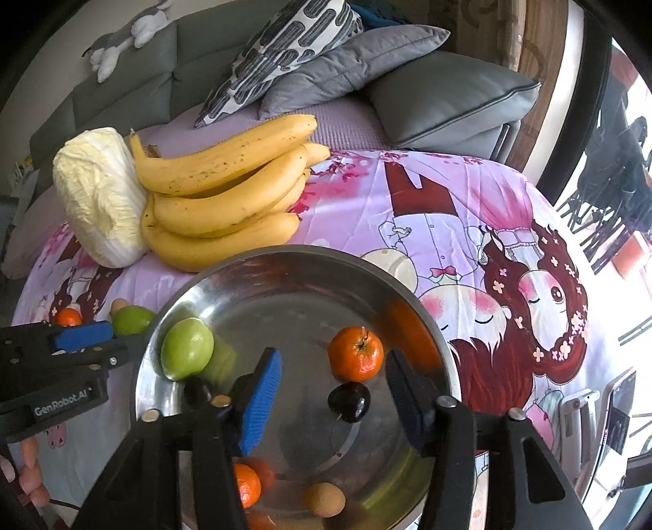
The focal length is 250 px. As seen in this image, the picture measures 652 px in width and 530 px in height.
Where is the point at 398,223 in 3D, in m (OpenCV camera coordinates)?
(0.072, -0.067, 0.255)

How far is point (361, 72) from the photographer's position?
347mm

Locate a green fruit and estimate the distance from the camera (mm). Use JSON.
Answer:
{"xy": [186, 348], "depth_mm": 157}

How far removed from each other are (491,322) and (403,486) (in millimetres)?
150

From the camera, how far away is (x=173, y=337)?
0.518 ft

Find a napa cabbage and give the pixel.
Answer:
(99,196)

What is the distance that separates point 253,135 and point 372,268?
0.503ft

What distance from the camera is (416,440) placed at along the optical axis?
0.215 feet

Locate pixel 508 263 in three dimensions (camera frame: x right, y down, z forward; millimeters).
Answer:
(189, -24, 217)

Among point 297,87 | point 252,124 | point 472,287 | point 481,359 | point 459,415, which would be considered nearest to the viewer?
point 459,415

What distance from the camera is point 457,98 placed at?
27.8 cm

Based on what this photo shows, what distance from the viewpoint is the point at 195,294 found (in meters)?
0.186

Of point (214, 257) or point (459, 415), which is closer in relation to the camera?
point (459, 415)

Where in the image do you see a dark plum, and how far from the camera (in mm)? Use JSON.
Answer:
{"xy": [349, 401], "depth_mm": 149}

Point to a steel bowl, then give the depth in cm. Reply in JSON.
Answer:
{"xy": [285, 265], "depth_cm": 20.1}

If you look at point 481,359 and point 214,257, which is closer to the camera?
point 481,359

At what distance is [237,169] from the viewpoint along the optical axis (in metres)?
0.192

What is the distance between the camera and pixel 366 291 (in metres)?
0.190

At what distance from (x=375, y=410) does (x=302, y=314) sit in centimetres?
9.5

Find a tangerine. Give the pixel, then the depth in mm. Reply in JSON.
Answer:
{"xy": [355, 354], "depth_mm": 156}

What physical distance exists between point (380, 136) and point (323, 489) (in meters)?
0.477

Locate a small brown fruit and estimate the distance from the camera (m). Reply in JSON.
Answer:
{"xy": [324, 500], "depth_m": 0.113}

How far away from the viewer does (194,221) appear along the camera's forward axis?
7.65 inches
